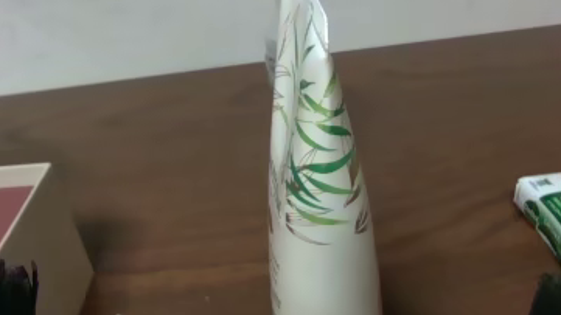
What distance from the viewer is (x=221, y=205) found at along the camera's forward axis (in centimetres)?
39.0

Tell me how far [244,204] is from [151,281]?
0.302 ft

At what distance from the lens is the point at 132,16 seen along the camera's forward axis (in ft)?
1.814

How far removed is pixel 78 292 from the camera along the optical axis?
31.3cm

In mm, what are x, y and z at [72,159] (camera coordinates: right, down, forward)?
(-193, 1, 468)

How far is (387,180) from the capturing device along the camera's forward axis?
1.299 feet

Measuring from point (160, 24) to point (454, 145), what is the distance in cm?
34.2

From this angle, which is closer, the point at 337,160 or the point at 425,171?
the point at 337,160

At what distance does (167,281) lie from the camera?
0.331 meters

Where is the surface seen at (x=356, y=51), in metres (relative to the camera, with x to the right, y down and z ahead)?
(0.092, -0.128, 0.603)

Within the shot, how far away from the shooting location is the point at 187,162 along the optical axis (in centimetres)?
44.4

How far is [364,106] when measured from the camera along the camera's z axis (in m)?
0.495

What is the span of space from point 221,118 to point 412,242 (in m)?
0.239

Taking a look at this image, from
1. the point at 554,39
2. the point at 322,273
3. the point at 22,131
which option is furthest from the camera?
the point at 554,39

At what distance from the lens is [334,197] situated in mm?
168

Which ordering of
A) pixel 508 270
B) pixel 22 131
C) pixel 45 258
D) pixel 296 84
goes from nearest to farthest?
pixel 296 84 < pixel 45 258 < pixel 508 270 < pixel 22 131

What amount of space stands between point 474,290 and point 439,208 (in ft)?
0.244

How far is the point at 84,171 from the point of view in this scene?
44.8 centimetres

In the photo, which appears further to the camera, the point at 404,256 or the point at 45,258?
the point at 404,256

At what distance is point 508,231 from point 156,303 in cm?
23.3

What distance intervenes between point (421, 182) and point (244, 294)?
0.536ft

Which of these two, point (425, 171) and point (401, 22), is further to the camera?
point (401, 22)

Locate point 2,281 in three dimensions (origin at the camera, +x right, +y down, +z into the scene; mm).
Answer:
(-48, 21, 88)
